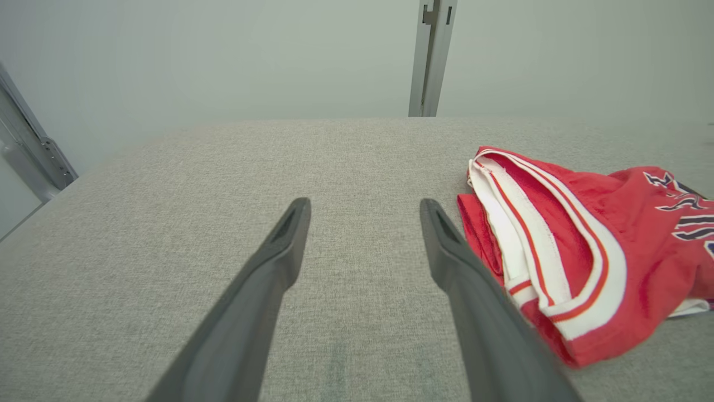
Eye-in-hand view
Q1. How much more remote from the camera is the garment at pixel x=563, y=245 than the point at x=478, y=372 in mm? Tell me briefly.
A1. By about 114 mm.

Q2. Which is the more faraway one, the point at x=412, y=324 or the point at x=261, y=300? Answer in a sentence.
A2. The point at x=412, y=324 sits farther back.

Q3. is the camera less than 400 mm away from the point at x=487, y=242
A3. Yes.

Q4. What's the straight distance from the garment at pixel x=563, y=245 over to the point at x=412, y=324 in mm? Tell me briefly.
A4. About 111 mm, straight-line.

Q5. Does the camera see the point at x=574, y=319 at a greater distance than the point at x=78, y=109?
A5. No.

Q6. Give me the range from the camera to the point at x=636, y=295. [mm] Answer in a sentence.
A6. The depth is 145 mm.

Q7. The point at x=574, y=319 and the point at x=261, y=300: distance in mm? Tell me briefly.
A7. ~156 mm

